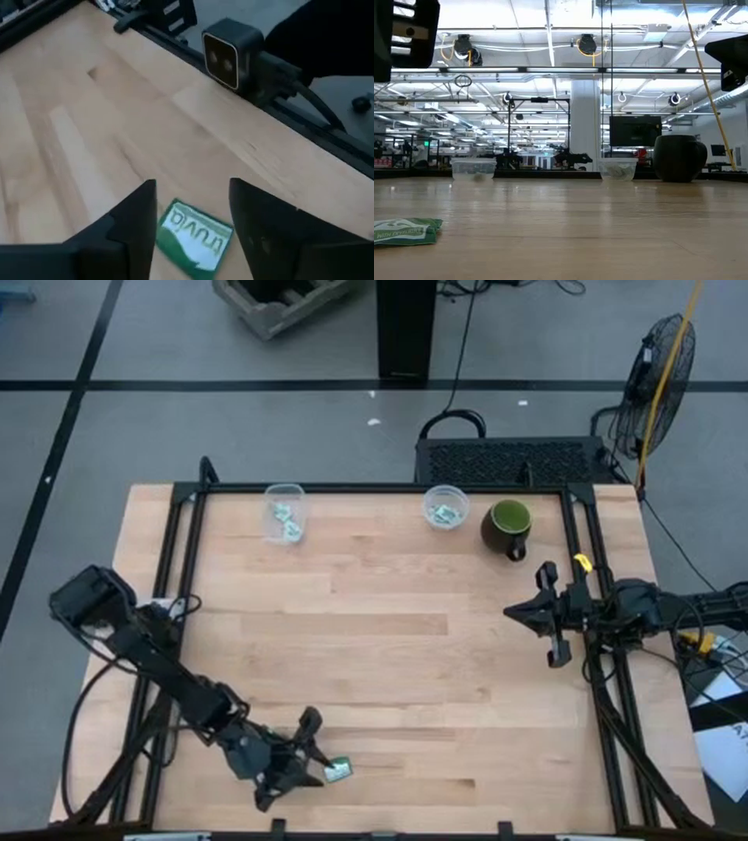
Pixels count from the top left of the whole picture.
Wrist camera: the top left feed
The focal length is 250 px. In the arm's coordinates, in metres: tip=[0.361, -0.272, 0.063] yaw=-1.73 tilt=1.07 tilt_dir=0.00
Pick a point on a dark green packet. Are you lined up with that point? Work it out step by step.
Dark green packet: pixel (191, 238)
Where the gripper would land, going straight down: (214, 238)
Offset right in the image ≈ -0.016 m
Offset up in the image ≈ 0.003 m
Image right, in the arm's axes = (cos(yaw), sin(yaw)) = (cos(-1.73), sin(-1.73)) = (-0.159, -0.987)
Image up, in the arm's axes = (-sin(yaw), cos(yaw)) = (0.987, -0.159)
Move = offset right × image right + offset up × image up = -0.016 × (-0.159, -0.987) + 0.003 × (0.987, -0.159) = (0.006, 0.015) m
Goal = tip + move = (0.361, -0.272) + (0.006, 0.015) = (0.367, -0.257) m
Length of the move = √(0.006² + 0.015²) = 0.016 m
Lined up (within 0.02 m)? 0.016 < 0.02, so yes
